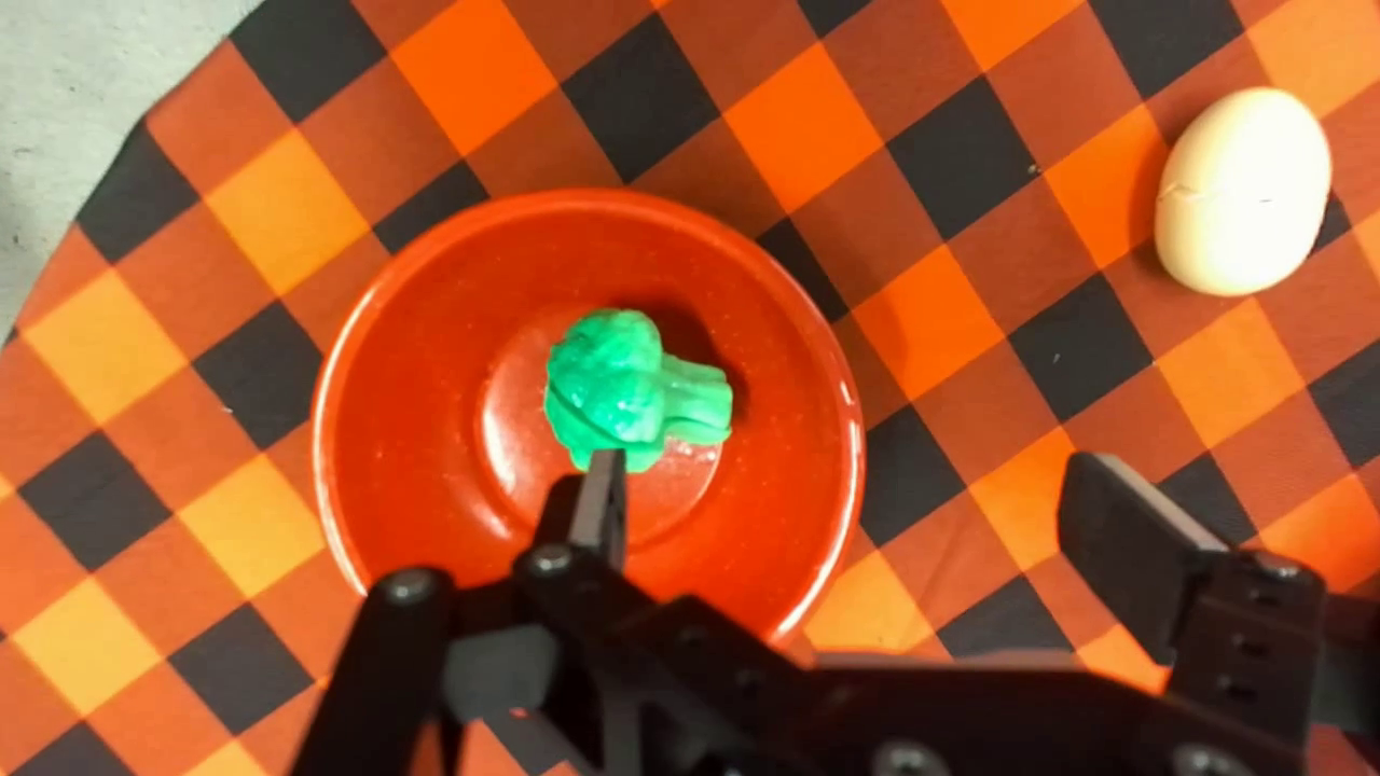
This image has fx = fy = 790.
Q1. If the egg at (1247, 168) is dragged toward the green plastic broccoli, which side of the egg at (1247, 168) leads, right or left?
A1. left

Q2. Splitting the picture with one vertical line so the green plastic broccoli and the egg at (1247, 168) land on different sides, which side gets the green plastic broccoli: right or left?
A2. left

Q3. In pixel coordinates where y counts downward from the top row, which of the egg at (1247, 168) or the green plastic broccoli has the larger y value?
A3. the green plastic broccoli

